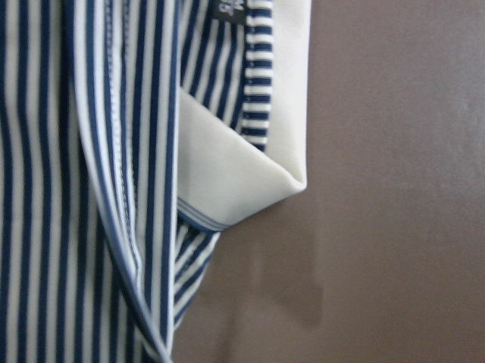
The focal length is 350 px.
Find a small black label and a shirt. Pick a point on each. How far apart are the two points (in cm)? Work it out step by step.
Small black label: at (221, 11), depth ≈ 13.3 cm
Shirt: at (152, 115), depth ≈ 12.5 cm
Gap across the image ≈ 4.8 cm
Depth gap = 13.3 − 12.5 = 0.8 cm
Distance = √(gap across the image² + depth gap²) = √(4.8² + 0.8²) = 4.9 cm
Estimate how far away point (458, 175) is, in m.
0.192
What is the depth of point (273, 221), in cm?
15.9
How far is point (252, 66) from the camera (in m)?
0.137
